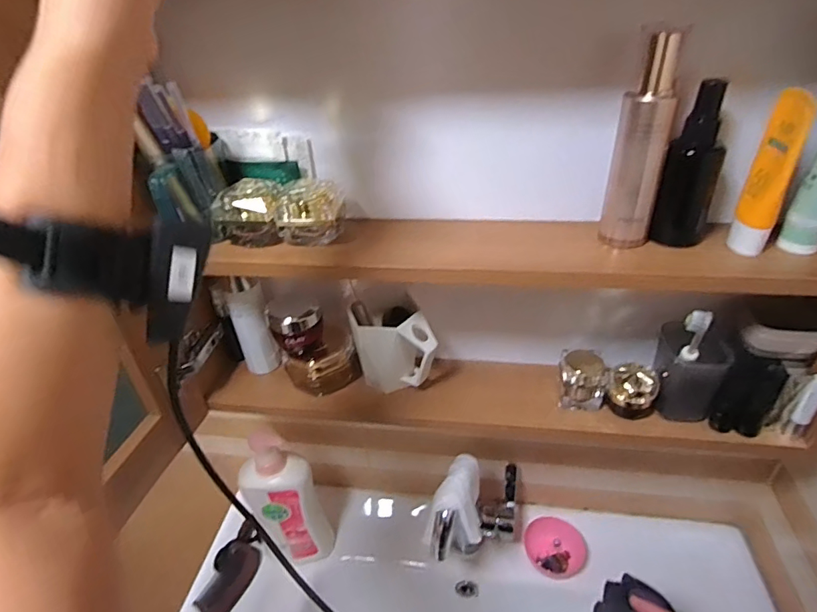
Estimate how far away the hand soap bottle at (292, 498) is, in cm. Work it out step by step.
Opposite edges: (259, 433), (307, 562)
Actual size: about 19.7 cm
Size in the image = sqrt((307 - 259)^2 + (562 - 433)^2) = 138 px
Focal length: about 480 px
Depth = focal length * actual size / size in the image = 480 * 19.7 / 138 = 68.5 cm
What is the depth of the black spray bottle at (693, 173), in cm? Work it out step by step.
Opposite edges: (717, 78), (670, 247)
Actual size: about 14.7 cm
Size in the image = sqrt((717 - 670)^2 + (247 - 78)^2) = 175 px
Depth = focal length * actual size / size in the image = 480 * 14.7 / 175 = 40.3 cm
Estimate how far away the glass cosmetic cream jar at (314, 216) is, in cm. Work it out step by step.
Opposite edges: (275, 211), (344, 211)
Actual size: about 6.9 cm
Size in the image = 344 - 275 = 69 px
Depth = focal length * actual size / size in the image = 480 * 6.9 / 69 = 48.0 cm
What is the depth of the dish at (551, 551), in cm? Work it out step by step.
Opposite edges: (524, 546), (587, 546)
Actual size: about 9.8 cm
Size in the image = 587 - 524 = 63 px
Depth = focal length * actual size / size in the image = 480 * 9.8 / 63 = 74.7 cm
